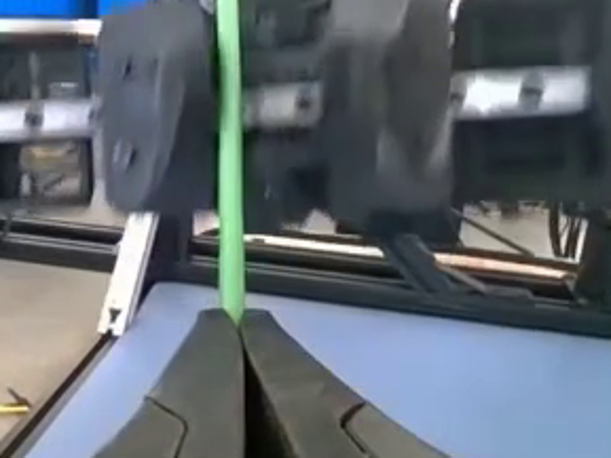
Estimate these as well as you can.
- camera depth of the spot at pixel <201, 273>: 22.9 inches
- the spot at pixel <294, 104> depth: 7.4 inches
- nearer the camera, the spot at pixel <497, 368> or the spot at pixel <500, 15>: the spot at pixel <500, 15>
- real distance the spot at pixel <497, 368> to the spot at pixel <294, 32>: 14.3 inches
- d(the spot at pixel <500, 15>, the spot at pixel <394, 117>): 1.8 inches
